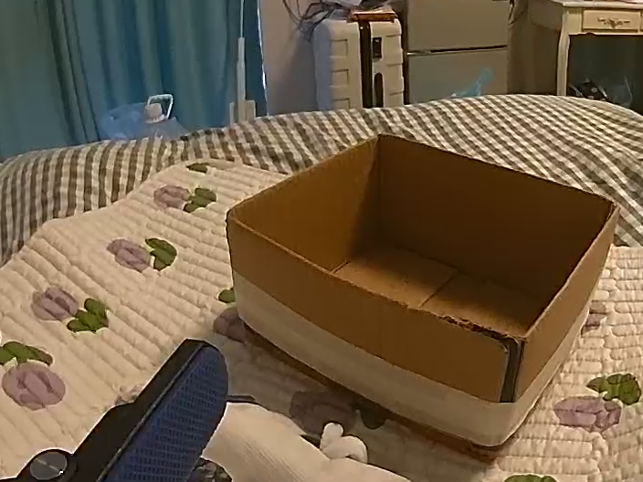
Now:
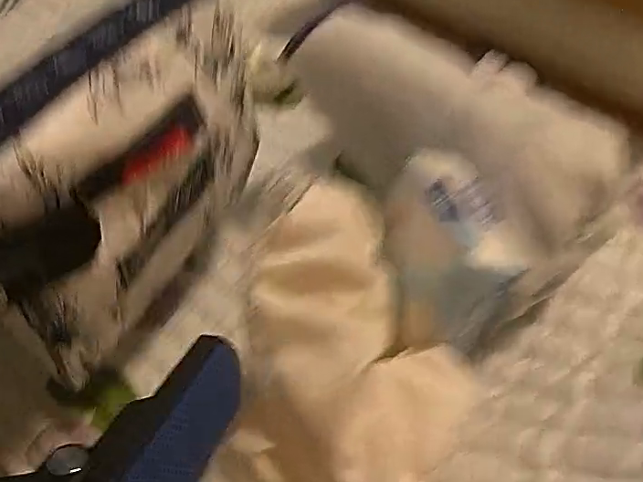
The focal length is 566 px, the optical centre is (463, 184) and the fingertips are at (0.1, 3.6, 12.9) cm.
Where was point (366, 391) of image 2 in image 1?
out of view
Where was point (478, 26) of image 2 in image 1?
[329, 377]
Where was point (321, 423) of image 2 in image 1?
out of view
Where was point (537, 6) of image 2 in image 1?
[370, 369]
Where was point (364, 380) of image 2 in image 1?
out of view
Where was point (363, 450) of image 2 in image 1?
out of view
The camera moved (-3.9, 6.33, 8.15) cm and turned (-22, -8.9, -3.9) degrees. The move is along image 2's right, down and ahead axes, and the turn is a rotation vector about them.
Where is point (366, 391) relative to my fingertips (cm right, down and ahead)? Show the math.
In image 1: out of view, so can't triangulate
Depth by eye ≈ 12.2 cm
Right of the camera ≈ -2.2 cm
Down from the camera ≈ 4.7 cm
From the fingertips = (right, down, depth) - fingertips = (-2.2, 4.7, 12.2) - (0.1, 3.6, 12.9) = (-2.3, 1.1, -0.7) cm
Between the fingers? maybe
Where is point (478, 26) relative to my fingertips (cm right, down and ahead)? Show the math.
In image 1: (329, 377)
Lens distortion: too large to triangulate
Depth by eye ≈ 29.2 cm
Right of the camera ≈ 0.8 cm
Down from the camera ≈ -8.4 cm
From the fingertips = (right, down, depth) - fingertips = (0.8, -8.4, 29.2) - (0.1, 3.6, 12.9) = (0.7, -12.0, 16.3) cm
Between the fingers? no
